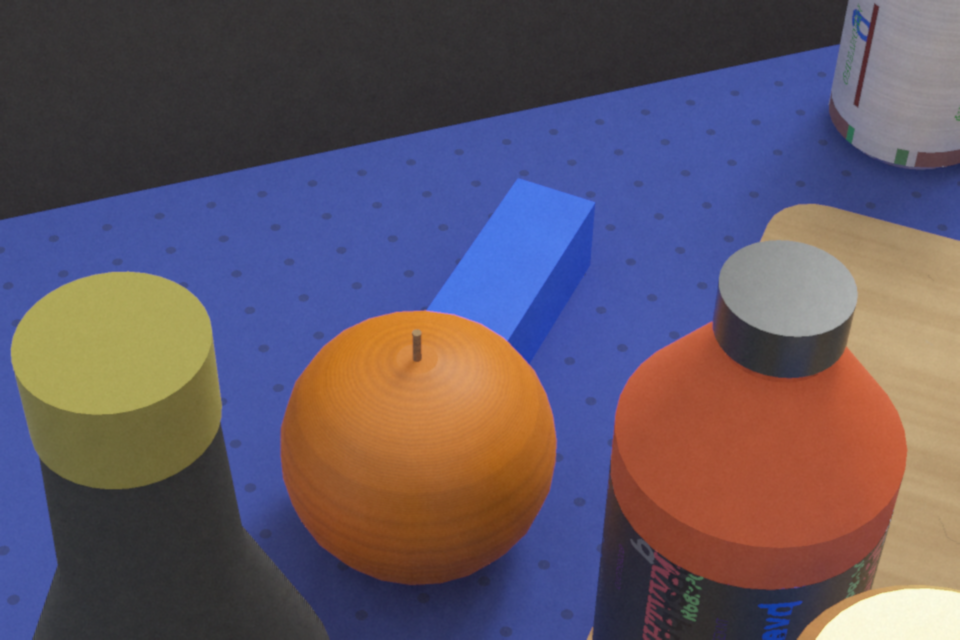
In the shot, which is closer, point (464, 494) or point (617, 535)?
point (617, 535)

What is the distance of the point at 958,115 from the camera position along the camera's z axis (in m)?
0.63

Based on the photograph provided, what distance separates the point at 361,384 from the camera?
1.577 ft

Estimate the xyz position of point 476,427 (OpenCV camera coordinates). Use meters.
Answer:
(-0.001, 0.029, 0.476)

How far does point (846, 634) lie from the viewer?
1.193 feet

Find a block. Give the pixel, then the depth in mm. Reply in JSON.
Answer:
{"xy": [523, 266], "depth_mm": 575}

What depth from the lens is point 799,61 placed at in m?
0.70

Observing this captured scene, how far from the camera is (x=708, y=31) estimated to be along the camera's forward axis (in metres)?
0.86

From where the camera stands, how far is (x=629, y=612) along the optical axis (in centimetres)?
43.9

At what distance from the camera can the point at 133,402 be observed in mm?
260

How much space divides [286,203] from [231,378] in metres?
0.09

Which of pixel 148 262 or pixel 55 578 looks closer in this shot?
pixel 55 578

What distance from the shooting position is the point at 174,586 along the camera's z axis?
28.9 cm

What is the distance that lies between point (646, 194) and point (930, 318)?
0.11 meters

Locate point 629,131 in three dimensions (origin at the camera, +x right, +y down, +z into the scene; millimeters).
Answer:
(56, -71, 670)

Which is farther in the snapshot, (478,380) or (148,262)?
(148,262)

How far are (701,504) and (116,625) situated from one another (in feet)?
0.50

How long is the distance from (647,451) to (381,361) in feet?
0.34
